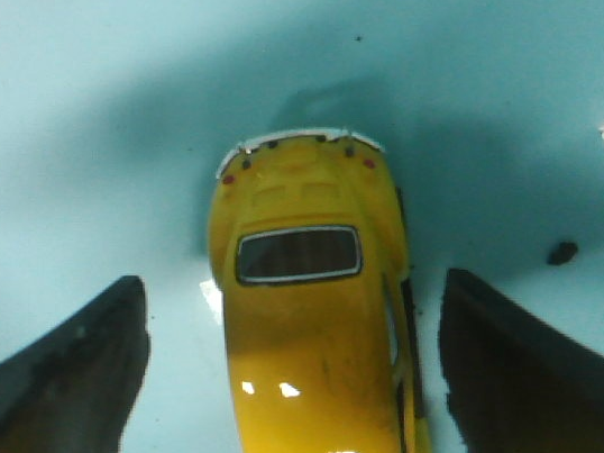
Input: How far would my fingertips travel in a straight line to get to the yellow beetle?
Output: Approximately 0.9 in.
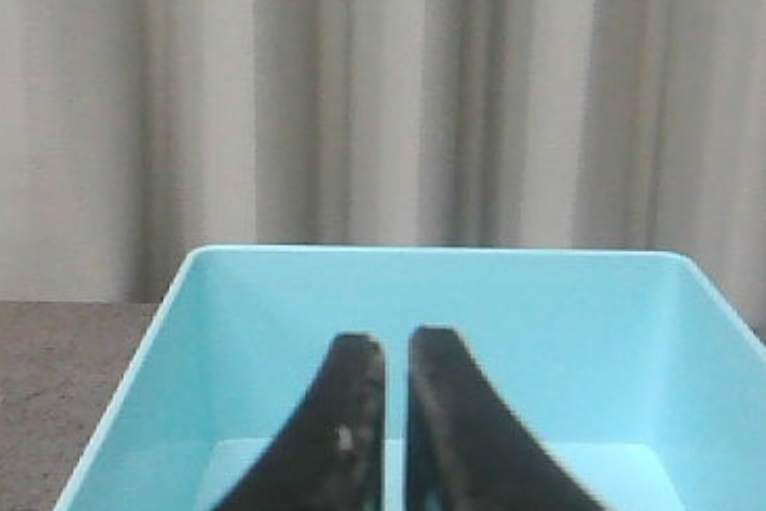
Input: How far would my fingertips travel in a straight line to get to the blue box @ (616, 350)?
Output: Approximately 16.0 in.
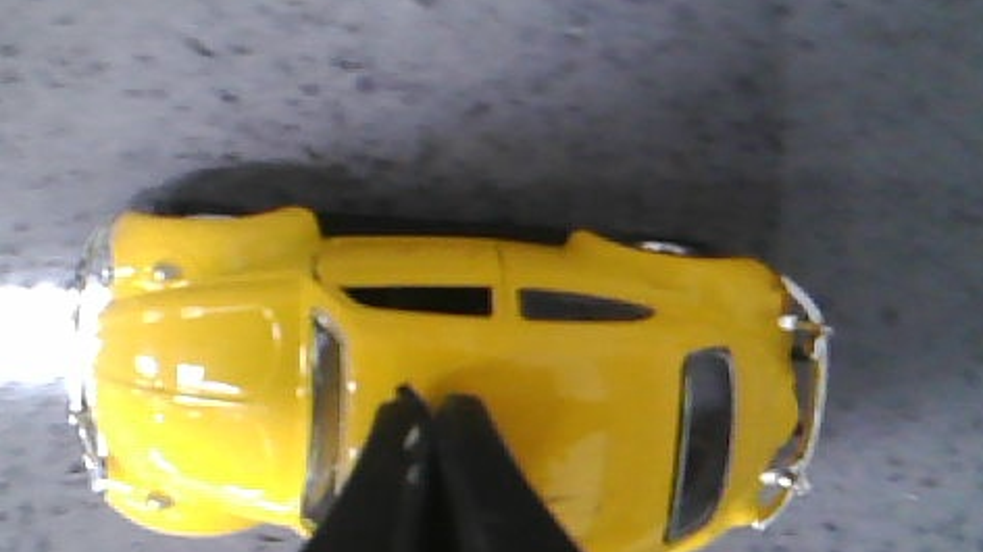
Input: How far would my fingertips travel in a straight line to get to the yellow beetle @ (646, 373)?
Output: Approximately 1.2 in.
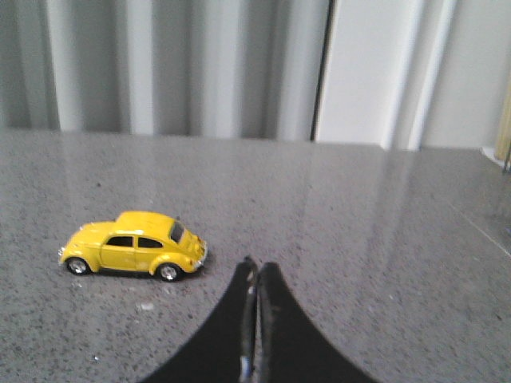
Input: How far would my fingertips travel in a straight line to get to the yellow beetle?
Output: Approximately 7.9 in.
